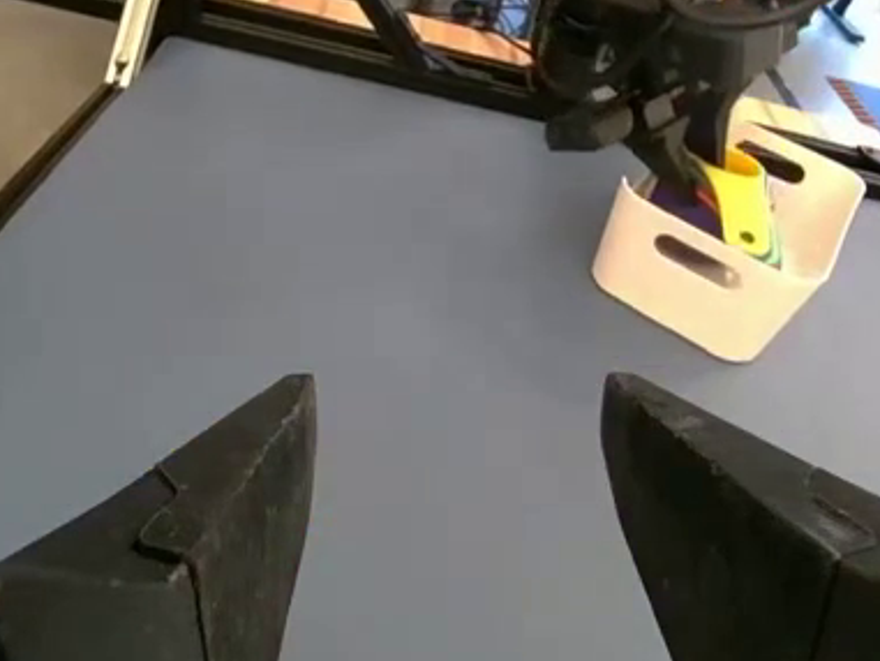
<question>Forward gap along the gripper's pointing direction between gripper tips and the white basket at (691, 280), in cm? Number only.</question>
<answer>35.2</answer>
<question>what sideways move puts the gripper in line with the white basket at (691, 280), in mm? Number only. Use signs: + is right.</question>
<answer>163</answer>
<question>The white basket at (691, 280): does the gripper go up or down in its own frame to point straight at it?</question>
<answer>down</answer>
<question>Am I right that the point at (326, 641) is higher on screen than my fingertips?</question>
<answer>no</answer>
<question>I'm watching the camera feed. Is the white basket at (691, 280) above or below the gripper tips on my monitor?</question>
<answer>above</answer>
